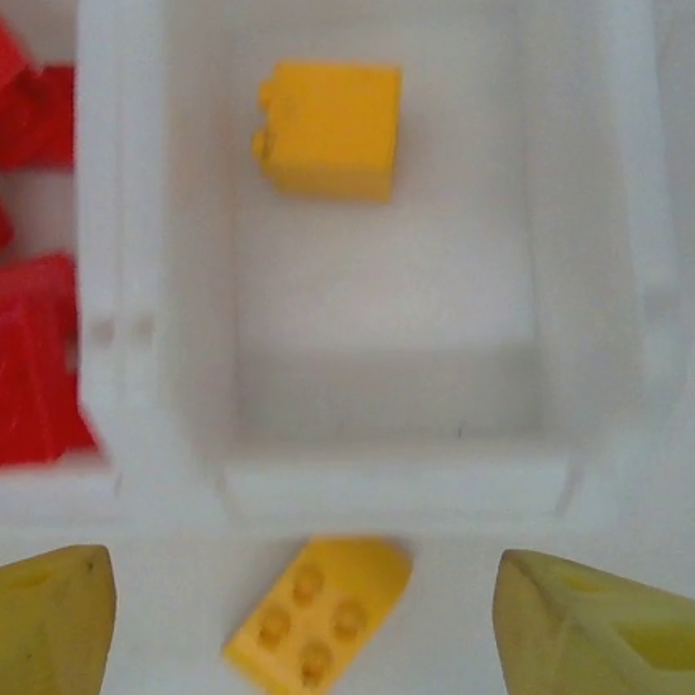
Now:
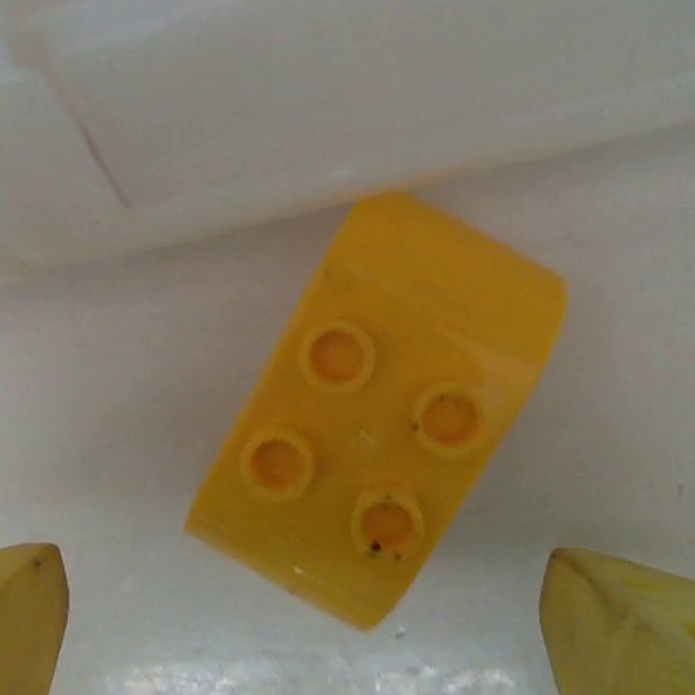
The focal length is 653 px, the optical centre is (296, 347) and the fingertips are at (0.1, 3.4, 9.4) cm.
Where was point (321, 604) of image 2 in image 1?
out of view
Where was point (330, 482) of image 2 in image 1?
[293, 645]
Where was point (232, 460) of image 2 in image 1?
[248, 633]
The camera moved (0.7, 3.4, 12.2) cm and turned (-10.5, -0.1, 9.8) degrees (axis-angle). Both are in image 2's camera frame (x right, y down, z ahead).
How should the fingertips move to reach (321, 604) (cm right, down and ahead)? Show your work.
Match in image 1: out of view, so can't triangulate
Depth: about 9.2 cm
Right of the camera = (x - centre x) * depth / focal length = (321 - 296) * 9.2 / 653 = 0.4 cm
Down from the camera = (y - centre y) * depth / focal length = (604 - 347) * 9.2 / 653 = 3.6 cm
From the fingertips = (right, down, depth) - fingertips = (0.4, 3.6, 9.2) - (0.1, 3.4, 9.4) = (0.3, 0.2, -0.2) cm
Between the fingers? yes
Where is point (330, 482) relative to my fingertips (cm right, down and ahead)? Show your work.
Match in image 1: (293, 645)
Lens distortion: small, but the point shifts too little to triangulate reliably
Depth: about 8.7 cm
Right of the camera = (x - centre x) * depth / focal length = (330 - 296) * 8.7 / 653 = 0.5 cm
Down from the camera = (y - centre y) * depth / focal length = (482 - 347) * 8.7 / 653 = 1.8 cm
From the fingertips = (right, down, depth) - fingertips = (0.5, 1.8, 8.7) - (0.1, 3.4, 9.4) = (0.4, -1.6, -0.7) cm
Between the fingers? maybe
